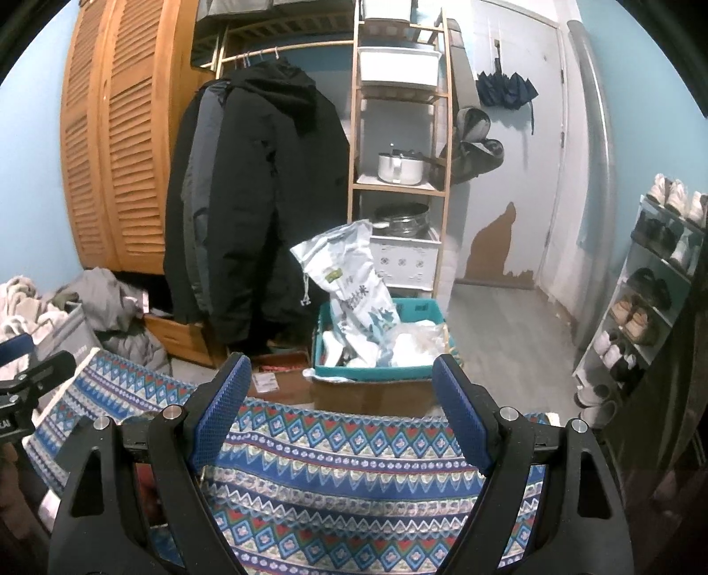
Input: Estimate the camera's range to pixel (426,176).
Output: 851 mm.
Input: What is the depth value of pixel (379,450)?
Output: 398 mm from the camera.
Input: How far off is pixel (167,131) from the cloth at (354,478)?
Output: 922 mm
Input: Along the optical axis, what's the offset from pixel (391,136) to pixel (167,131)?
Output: About -370 mm.
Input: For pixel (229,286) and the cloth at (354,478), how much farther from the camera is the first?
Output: 277 mm, approximately.
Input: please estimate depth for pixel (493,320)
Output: About 1342 mm.
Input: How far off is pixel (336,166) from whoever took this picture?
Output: I'd estimate 801 mm.
